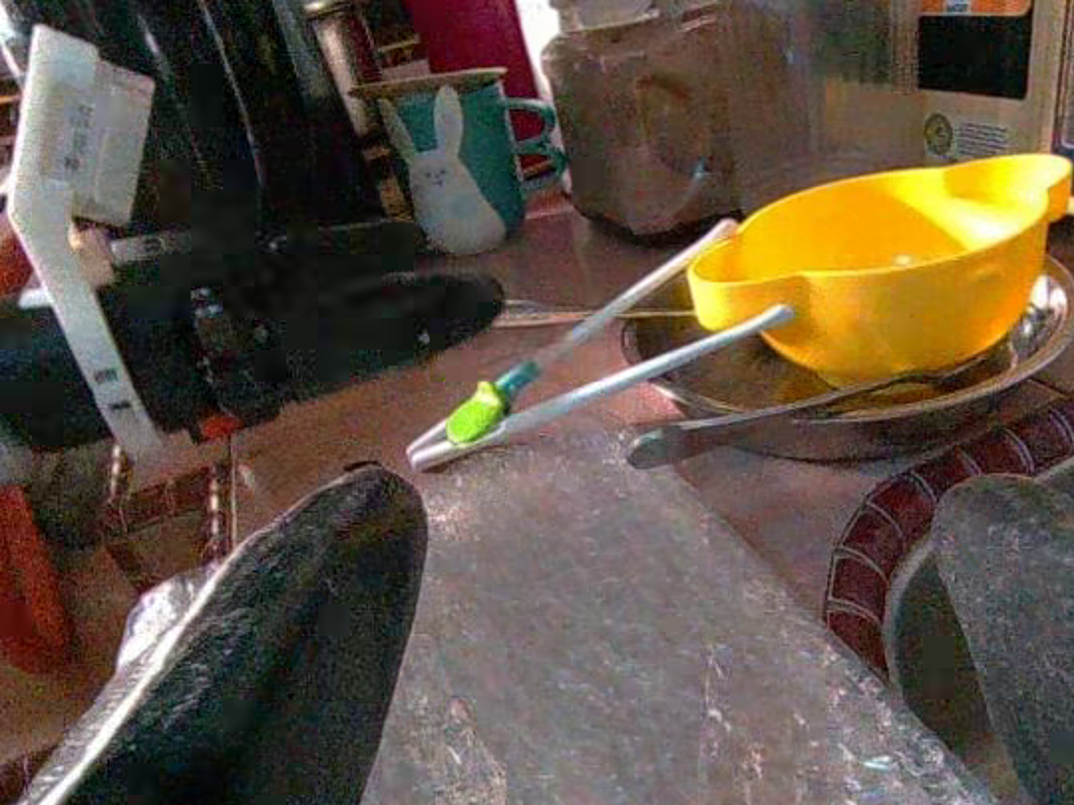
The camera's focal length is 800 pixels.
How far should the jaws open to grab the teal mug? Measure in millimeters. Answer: 105 mm.
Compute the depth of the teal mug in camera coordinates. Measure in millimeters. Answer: 485 mm.
